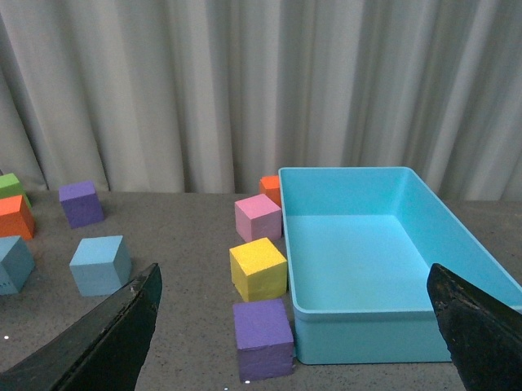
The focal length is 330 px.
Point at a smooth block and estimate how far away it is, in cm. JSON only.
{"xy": [99, 265], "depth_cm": 43.2}
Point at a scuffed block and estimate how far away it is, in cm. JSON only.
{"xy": [12, 262], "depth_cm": 46.1}
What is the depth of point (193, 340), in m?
0.40
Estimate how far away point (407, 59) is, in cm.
58.6
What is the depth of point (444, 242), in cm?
46.8
